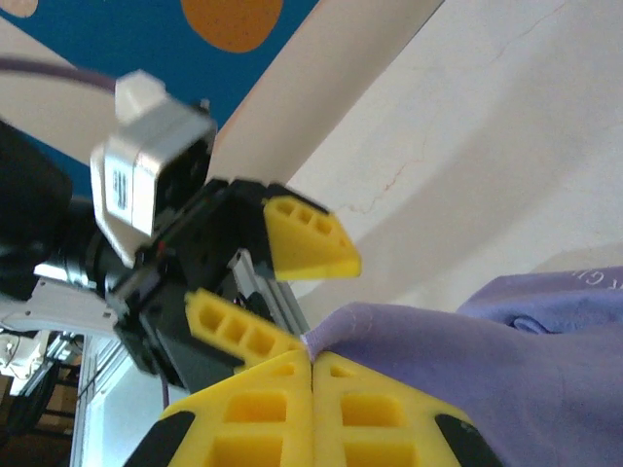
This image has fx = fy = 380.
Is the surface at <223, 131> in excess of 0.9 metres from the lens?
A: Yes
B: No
B

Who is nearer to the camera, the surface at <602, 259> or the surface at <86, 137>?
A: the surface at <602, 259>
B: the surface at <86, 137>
A

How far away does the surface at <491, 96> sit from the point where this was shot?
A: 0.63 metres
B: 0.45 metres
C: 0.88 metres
B

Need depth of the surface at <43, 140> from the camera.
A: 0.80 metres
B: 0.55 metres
B

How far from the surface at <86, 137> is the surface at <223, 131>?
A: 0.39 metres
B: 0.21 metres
B

